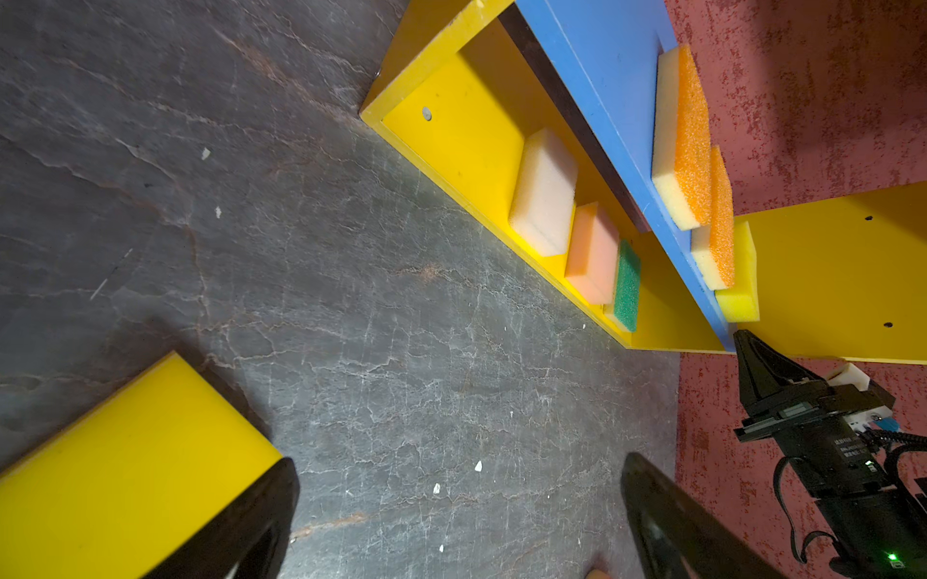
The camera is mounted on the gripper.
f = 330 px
Prompt: Which 3D move takes the orange sponge at [681, 173] to the blue board at [603, 41], stated as camera left/right, up/down and forward/back distances?
Response: 2.6 inches to the left, 2.3 inches up, 1.3 inches back.

Prompt: How do I get the green sponge at [623, 308] to the location of the blue board at [603, 41]? Answer in camera directions: left/right, up/down, forward/back.
Response: 6.0 inches to the left, 6.2 inches up, 11.1 inches back.

